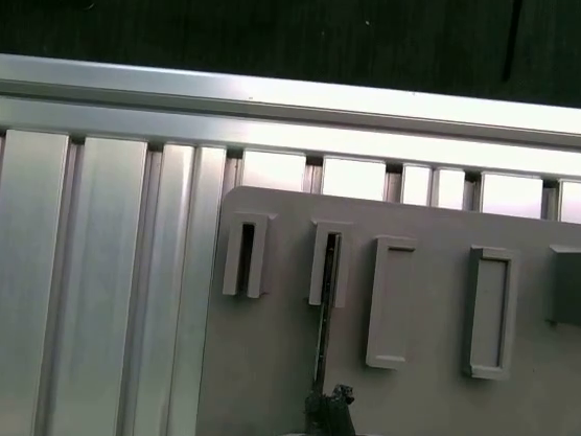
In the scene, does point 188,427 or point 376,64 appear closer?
point 188,427

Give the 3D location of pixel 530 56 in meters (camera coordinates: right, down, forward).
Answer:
(0.621, -0.417, 1.069)

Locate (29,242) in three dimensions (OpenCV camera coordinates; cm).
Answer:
(-12.8, 1.2, 20.3)

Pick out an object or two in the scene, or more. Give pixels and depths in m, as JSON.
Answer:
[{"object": "ram stick", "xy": [325, 294], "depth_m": 0.180}]

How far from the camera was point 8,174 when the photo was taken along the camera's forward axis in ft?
0.673

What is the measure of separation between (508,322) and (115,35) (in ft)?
3.780

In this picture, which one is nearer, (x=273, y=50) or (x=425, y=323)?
(x=425, y=323)

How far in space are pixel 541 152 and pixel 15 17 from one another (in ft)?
4.234

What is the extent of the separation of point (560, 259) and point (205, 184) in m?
0.173

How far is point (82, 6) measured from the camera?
107.3 centimetres

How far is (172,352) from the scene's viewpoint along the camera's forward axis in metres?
0.198

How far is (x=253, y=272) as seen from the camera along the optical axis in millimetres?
171

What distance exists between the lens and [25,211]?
0.669ft

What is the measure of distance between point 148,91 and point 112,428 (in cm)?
16.5

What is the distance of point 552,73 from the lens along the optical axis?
106.6cm

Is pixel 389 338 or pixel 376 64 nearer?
pixel 389 338

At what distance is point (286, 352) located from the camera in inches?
7.56

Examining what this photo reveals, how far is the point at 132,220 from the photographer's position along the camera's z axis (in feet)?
0.667
